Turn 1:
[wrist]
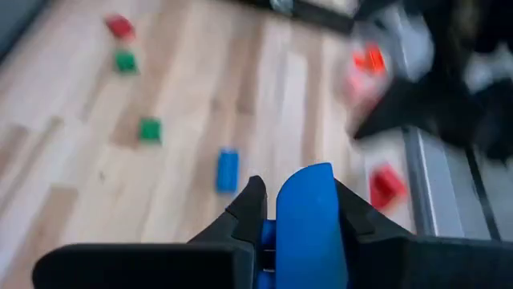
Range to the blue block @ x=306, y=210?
0.083 meters.
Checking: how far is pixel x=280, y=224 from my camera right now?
0.081 meters.
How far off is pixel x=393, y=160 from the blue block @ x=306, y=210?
0.496 meters.
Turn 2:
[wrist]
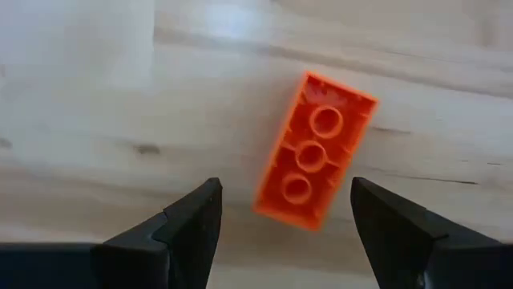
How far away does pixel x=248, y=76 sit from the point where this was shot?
0.125 meters.
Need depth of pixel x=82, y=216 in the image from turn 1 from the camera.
0.341 meters.
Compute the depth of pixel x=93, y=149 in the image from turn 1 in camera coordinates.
0.382 meters.
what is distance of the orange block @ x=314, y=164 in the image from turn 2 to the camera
0.113 meters.
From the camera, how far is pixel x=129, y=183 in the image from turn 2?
0.141 meters.
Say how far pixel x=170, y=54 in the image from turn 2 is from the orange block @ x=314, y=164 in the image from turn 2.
0.085 meters.
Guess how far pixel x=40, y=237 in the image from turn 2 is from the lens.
0.152 meters.
